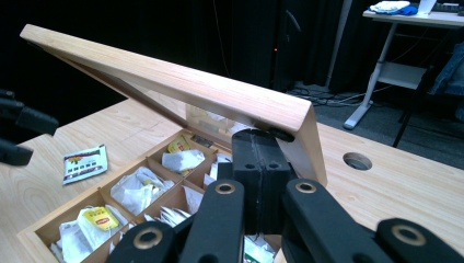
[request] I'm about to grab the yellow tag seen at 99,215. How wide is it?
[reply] 0.8 inches.
